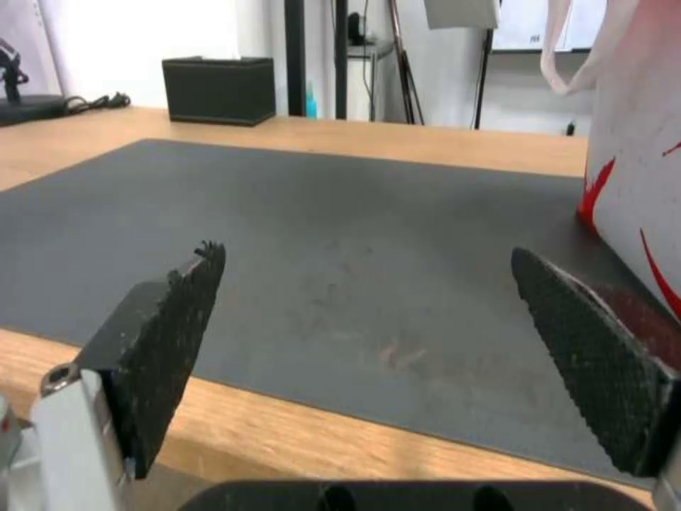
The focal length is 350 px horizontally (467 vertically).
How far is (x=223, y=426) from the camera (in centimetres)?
19.0

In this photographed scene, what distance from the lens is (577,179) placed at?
0.467 metres

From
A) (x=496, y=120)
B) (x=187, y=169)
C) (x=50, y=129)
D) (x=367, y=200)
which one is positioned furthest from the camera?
(x=496, y=120)

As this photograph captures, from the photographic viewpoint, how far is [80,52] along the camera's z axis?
86.7 centimetres

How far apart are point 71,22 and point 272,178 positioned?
2.538 ft

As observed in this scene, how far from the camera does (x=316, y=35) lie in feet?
4.225

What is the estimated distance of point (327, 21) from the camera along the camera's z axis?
1.401 metres

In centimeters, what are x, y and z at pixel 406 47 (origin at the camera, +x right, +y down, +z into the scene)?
(50.9, -119.5, 265.0)

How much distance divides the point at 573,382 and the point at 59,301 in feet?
1.094

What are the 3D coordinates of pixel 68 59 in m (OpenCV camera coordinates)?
(-0.702, -0.377, 0.881)

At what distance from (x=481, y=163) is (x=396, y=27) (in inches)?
85.64

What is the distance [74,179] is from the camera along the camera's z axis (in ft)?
1.528

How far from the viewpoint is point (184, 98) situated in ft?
2.337

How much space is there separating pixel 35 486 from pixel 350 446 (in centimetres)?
13.7

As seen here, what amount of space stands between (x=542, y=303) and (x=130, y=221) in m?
0.388

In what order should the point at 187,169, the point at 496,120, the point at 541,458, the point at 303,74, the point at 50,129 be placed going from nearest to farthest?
the point at 541,458 < the point at 187,169 < the point at 50,129 < the point at 303,74 < the point at 496,120

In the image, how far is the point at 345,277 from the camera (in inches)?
11.48

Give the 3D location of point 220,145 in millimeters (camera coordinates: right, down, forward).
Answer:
(-205, -138, 585)

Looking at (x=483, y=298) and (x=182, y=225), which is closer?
(x=483, y=298)

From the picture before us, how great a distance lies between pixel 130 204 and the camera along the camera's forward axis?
401mm

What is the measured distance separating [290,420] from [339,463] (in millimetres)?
34

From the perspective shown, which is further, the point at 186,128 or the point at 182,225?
the point at 186,128

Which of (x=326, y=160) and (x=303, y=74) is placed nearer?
(x=326, y=160)
